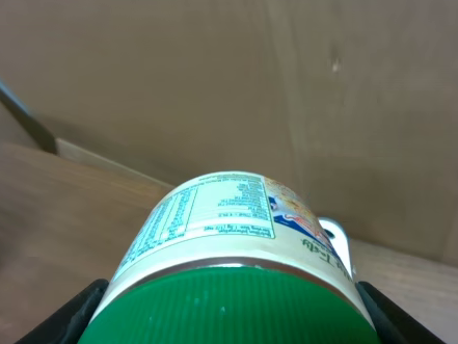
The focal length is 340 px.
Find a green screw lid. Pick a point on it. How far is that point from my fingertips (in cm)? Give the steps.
Where the fingertips would meet: pixel (240, 300), depth ≈ 9.5 cm
Green screw lid: pixel (208, 316), depth ≈ 5.6 cm
Ahead = object depth − fingertip depth = 5.6 − 9.5 = -3.9 cm
Right of the fingertips ≈ -0.5 cm
Down from the fingertips ≈ -1.1 cm
Total distance = √(ahead² + right² + down²) = √((-3.9)² + (-0.5)² + (-1.1)²) = 4.1 cm
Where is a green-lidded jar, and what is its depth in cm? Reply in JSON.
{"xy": [231, 292], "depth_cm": 6.0}
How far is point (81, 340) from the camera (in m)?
0.064
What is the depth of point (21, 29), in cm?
43.8
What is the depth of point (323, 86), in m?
0.257
